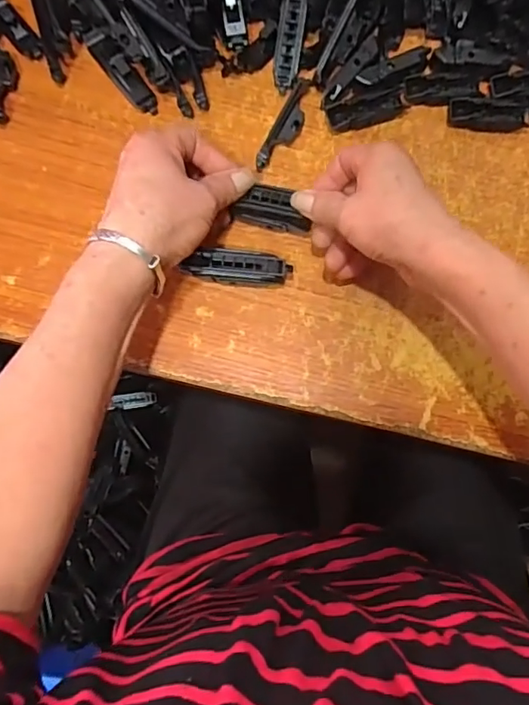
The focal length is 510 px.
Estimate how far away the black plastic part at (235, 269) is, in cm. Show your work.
Opposite edges: (183, 261), (291, 273)
True size ≈ 8.2 cm
Apparent size = √((291 − 183)² + (273 − 261)²) = 109 px
Distance from the camera = focal length × true size / apparent size = 510 × 8.2 / 109 = 38.4 cm
